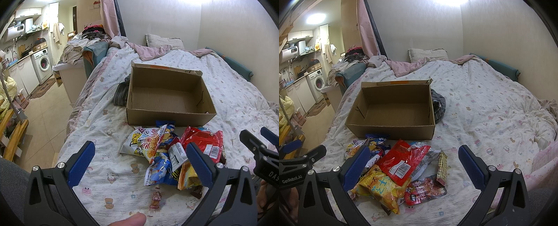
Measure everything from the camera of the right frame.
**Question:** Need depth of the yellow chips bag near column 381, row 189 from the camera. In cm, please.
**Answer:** 15.0 cm

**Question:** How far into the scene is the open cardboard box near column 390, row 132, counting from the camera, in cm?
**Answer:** 31.0 cm

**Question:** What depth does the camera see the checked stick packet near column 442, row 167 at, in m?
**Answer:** 0.234 m

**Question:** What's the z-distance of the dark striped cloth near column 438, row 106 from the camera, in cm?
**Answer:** 40.4 cm

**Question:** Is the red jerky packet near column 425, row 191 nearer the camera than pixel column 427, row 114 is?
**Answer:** yes

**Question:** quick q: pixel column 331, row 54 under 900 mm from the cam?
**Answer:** no

